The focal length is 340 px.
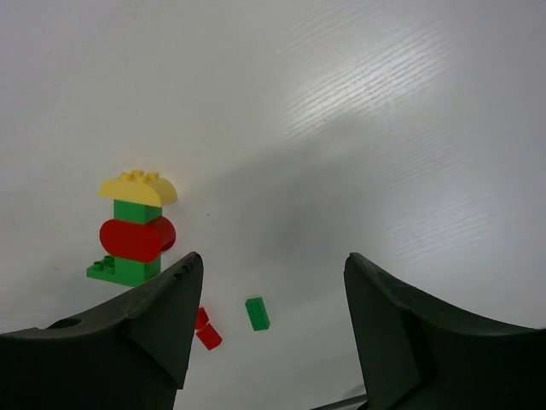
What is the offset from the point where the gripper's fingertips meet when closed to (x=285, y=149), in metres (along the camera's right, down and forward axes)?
(0.009, -0.074, 0.144)

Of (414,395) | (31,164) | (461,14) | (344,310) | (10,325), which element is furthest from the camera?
(10,325)

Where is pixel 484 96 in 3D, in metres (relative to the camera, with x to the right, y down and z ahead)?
(0.159, -0.085, 0.256)

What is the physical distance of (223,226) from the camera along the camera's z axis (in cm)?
32.2

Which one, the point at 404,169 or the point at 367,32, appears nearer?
the point at 367,32

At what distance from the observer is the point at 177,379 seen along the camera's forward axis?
11.0 centimetres

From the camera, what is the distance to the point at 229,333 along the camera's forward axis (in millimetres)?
352

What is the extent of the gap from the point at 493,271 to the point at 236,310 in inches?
9.47

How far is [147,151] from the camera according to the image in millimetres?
317

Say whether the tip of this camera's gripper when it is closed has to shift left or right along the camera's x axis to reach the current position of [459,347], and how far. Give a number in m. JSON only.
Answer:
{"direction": "right", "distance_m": 0.033}

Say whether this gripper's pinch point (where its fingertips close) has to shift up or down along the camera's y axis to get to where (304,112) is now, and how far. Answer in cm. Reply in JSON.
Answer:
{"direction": "up", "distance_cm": 10.3}

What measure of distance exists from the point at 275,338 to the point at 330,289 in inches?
3.17

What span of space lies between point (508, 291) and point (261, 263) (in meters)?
0.22

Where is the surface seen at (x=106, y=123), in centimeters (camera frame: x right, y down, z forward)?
(-16.3, -8.0, 31.7)

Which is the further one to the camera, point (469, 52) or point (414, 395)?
point (469, 52)

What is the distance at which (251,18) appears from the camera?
0.889 ft

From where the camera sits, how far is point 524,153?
260mm

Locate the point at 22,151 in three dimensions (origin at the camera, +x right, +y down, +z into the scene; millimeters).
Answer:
(-262, -57, 342)

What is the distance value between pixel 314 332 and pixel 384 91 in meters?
0.23

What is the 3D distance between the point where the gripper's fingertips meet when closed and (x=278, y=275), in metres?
0.18

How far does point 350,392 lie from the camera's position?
343 mm

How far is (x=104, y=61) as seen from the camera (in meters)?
0.30

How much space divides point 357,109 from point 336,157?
0.04 metres

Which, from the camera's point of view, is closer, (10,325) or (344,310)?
(344,310)

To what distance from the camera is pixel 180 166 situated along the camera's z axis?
1.031ft

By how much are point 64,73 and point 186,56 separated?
124mm

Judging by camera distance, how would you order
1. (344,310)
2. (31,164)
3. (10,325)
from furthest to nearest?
(10,325), (31,164), (344,310)
